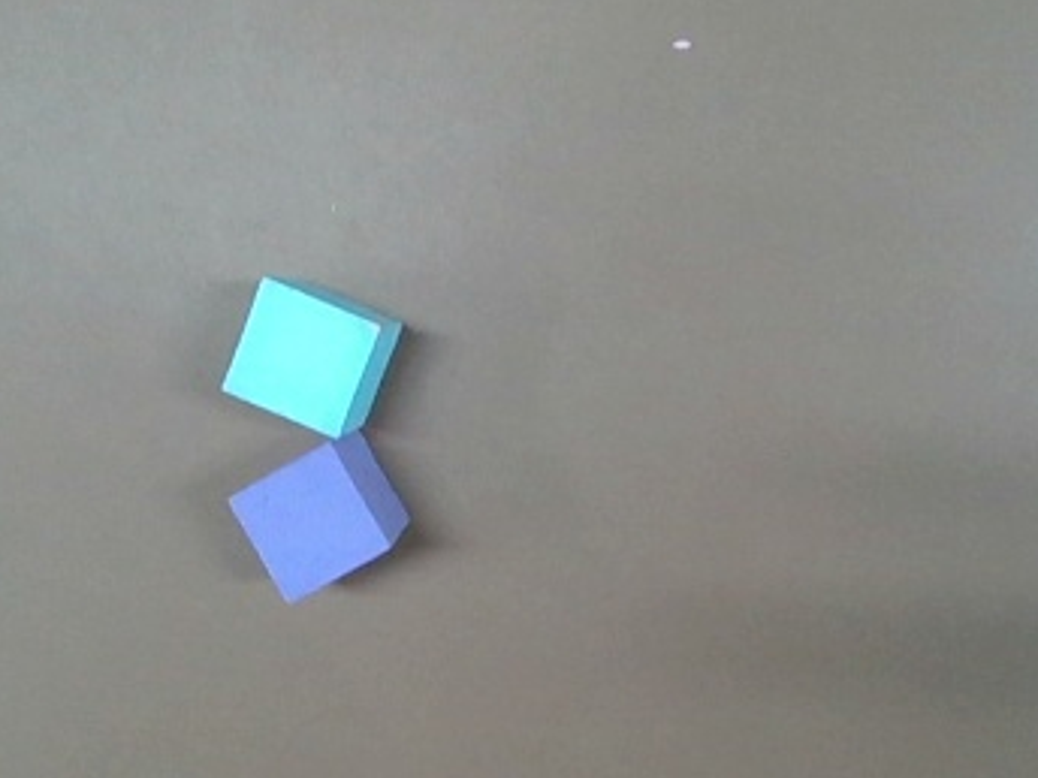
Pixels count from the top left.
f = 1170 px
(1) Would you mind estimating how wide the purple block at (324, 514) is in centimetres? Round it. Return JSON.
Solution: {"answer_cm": 7}
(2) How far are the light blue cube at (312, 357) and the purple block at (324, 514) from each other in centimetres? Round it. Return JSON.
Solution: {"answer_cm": 8}
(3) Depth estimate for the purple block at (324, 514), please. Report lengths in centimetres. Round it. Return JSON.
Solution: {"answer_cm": 56}
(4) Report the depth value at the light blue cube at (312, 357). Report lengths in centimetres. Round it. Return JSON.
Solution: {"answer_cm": 56}
